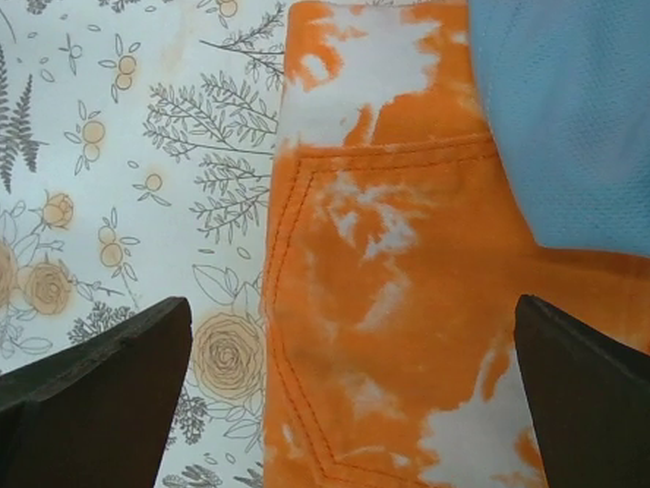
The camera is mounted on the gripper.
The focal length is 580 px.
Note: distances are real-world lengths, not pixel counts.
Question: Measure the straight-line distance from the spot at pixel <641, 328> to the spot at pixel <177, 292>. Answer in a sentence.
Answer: In the real scene, the spot at pixel <641, 328> and the spot at pixel <177, 292> are separated by 7.6 inches, point to point.

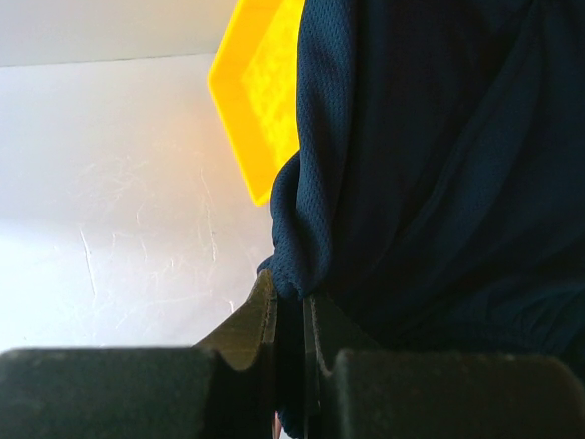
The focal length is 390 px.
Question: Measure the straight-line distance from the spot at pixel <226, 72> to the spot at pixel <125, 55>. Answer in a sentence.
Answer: In the real scene, the spot at pixel <226, 72> and the spot at pixel <125, 55> are separated by 6.8 inches, point to point.

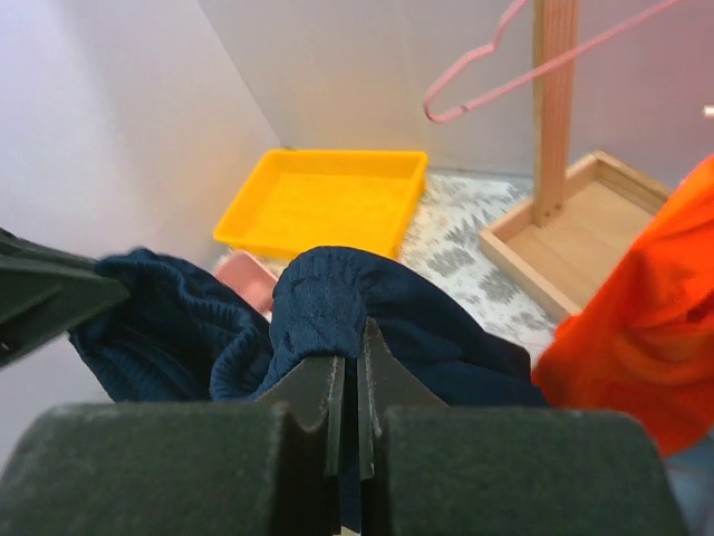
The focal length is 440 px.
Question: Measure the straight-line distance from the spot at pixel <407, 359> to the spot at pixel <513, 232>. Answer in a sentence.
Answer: In the real scene, the spot at pixel <407, 359> and the spot at pixel <513, 232> are separated by 22.8 inches, point to point.

